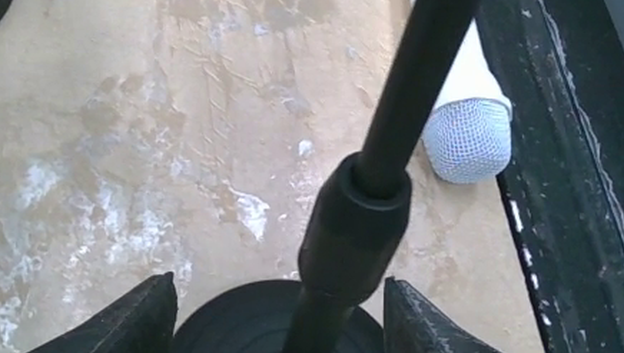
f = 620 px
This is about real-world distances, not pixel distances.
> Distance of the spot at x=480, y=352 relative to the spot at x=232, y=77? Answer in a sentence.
As the crow flies, the spot at x=232, y=77 to the spot at x=480, y=352 is 10.2 in.
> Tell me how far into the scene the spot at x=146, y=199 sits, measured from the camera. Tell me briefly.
The depth of the spot at x=146, y=199 is 11.7 in.
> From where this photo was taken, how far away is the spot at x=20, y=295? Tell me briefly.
The spot at x=20, y=295 sits 10.5 in from the camera.
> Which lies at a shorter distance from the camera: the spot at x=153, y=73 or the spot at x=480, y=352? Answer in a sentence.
Of the spot at x=153, y=73 and the spot at x=480, y=352, nearest the camera position is the spot at x=480, y=352.
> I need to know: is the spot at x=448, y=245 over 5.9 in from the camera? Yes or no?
yes
